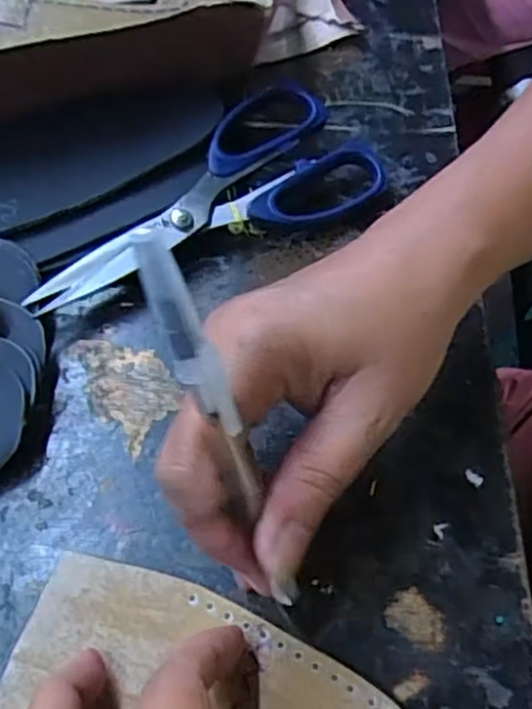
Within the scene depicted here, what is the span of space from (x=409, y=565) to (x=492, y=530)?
0.036 metres

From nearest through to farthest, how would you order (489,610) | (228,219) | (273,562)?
1. (273,562)
2. (489,610)
3. (228,219)

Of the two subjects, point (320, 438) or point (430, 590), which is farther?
point (430, 590)

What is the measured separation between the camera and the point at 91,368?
325mm

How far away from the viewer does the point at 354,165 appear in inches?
15.31

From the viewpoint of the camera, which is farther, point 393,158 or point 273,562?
point 393,158

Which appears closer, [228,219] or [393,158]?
[228,219]

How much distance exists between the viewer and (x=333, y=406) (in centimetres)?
22.2

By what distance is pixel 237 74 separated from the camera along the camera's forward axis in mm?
433

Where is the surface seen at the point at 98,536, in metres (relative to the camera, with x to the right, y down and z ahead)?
(-0.065, 0.070, 0.279)

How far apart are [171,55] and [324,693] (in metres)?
0.322

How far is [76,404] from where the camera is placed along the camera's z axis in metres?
0.314

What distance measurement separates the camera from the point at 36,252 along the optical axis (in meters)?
0.341

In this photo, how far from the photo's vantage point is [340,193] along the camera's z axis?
0.386 meters

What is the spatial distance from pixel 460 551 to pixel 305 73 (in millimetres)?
313

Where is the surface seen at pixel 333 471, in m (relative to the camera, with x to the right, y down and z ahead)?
(0.021, 0.036, 0.217)

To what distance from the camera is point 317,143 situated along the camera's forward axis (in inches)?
15.82

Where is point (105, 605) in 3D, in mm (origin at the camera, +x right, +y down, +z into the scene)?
(-57, 91, 260)

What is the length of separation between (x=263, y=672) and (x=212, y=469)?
0.091m

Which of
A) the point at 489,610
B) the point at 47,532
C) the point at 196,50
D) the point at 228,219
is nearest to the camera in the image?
the point at 489,610

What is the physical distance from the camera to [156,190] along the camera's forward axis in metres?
0.369

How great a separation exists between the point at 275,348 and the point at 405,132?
254 mm

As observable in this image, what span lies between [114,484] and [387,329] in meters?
0.137
